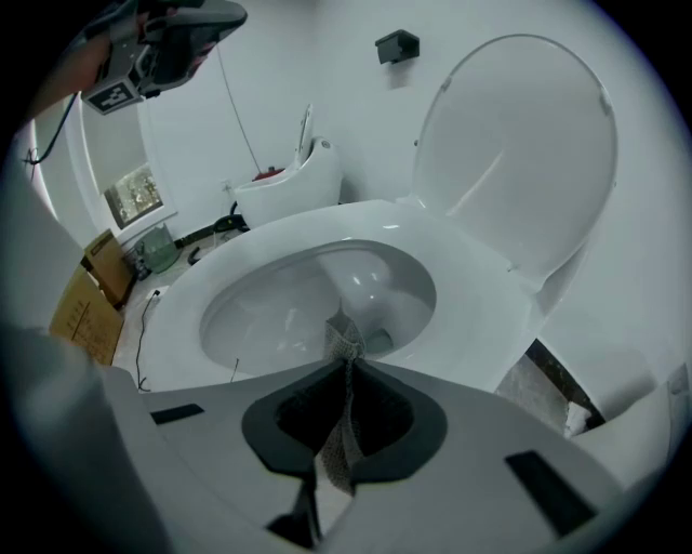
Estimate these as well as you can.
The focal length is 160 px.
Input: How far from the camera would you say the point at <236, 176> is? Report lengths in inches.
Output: Roughly 47.8 inches from the viewpoint.
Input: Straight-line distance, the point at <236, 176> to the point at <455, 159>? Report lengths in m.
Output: Around 1.766 meters.
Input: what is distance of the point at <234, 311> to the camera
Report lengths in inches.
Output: The depth is 9.1 inches.
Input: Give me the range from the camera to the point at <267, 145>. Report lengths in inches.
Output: Around 46.5 inches.
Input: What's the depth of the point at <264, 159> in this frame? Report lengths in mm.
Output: 1245 millimeters or so.
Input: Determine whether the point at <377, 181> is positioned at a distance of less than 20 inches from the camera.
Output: no
